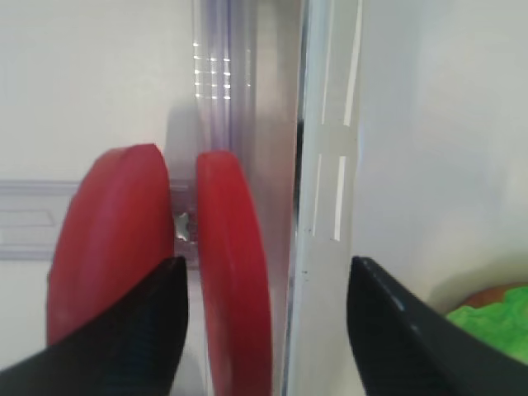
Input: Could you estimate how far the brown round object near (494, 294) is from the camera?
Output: Approximately 16.6cm.
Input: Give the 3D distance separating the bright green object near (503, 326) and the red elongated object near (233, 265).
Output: My estimate is 12.9cm.
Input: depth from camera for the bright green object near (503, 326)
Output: Roughly 16.1cm from the viewpoint.
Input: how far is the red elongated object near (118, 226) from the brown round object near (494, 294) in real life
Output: I'd say 15.0cm.
